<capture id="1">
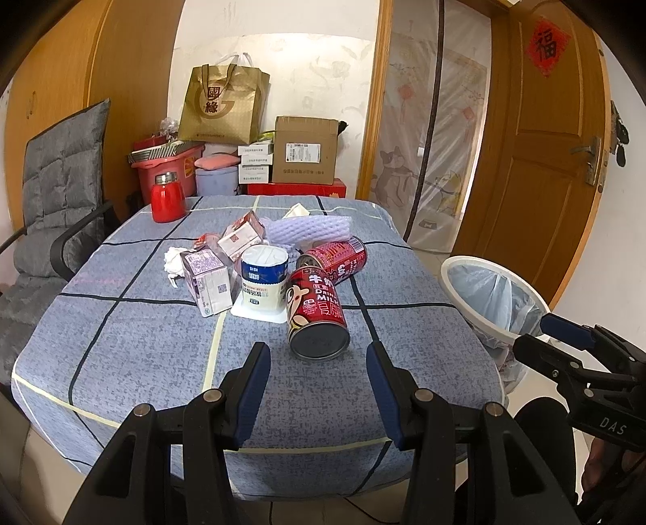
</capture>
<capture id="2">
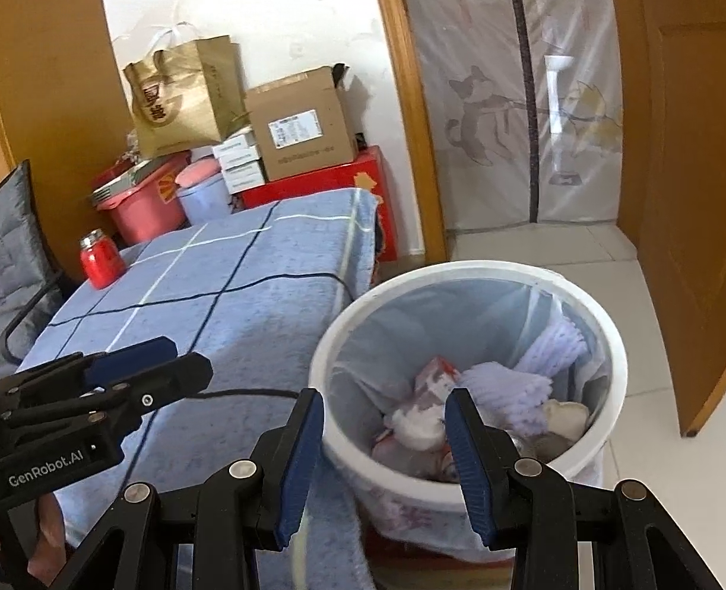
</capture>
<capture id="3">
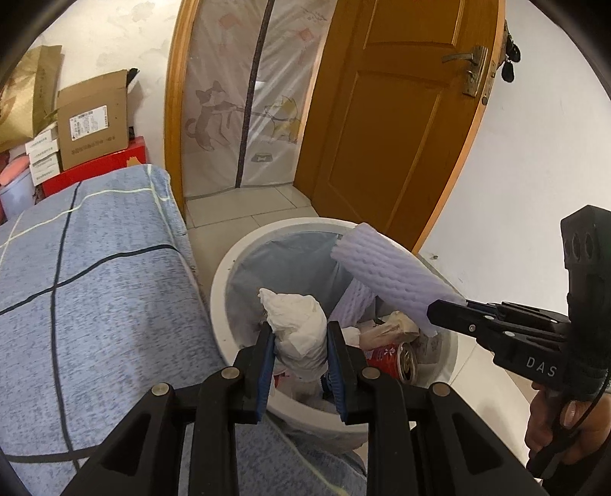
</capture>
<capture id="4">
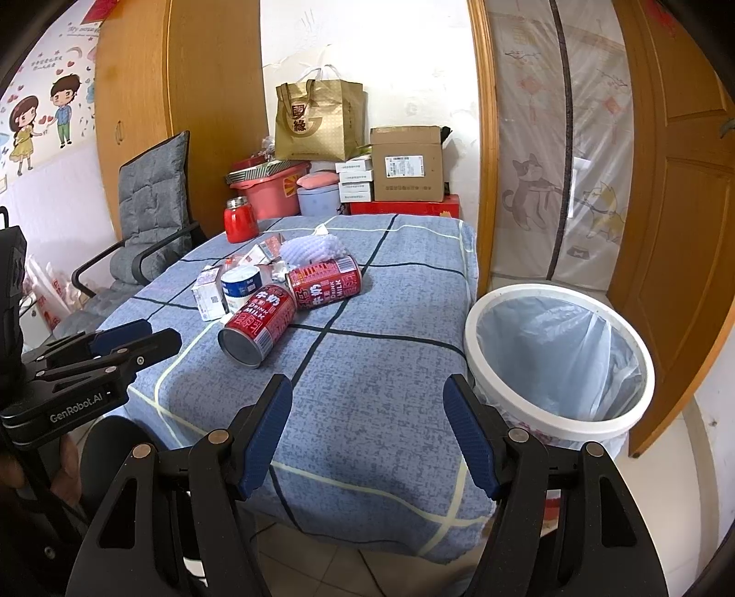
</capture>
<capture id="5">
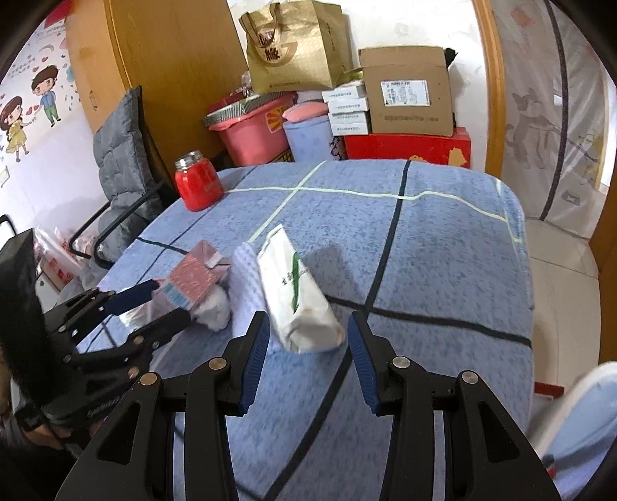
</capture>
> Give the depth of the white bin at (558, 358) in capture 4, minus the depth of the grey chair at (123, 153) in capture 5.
-8.6 cm
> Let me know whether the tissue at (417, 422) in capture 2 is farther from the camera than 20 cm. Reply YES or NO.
YES
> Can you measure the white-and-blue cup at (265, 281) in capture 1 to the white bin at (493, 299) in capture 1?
46.3 cm
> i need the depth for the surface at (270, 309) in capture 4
27.0 cm
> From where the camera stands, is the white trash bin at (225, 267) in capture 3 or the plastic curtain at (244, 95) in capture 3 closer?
the white trash bin
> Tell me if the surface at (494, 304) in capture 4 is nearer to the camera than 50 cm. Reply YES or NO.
YES
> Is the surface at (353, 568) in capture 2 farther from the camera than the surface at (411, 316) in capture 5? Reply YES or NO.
YES
